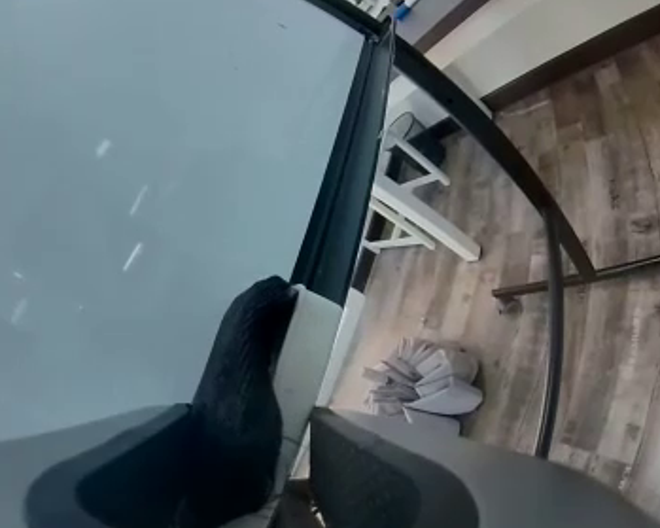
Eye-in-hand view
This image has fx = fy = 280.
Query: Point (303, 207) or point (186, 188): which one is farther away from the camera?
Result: point (303, 207)
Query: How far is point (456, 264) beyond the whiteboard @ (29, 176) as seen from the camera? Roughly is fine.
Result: approximately 105cm
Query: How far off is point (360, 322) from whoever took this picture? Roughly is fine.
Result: approximately 146cm
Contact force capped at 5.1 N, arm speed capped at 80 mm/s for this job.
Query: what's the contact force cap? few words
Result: 5.1 N
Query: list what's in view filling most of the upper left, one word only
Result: Whiteboard
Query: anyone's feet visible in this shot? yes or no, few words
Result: No, no feet visible
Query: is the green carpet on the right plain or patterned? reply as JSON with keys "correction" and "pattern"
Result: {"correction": "not green carpet, it's brown-grey wood-look planks", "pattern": "wood grain"}
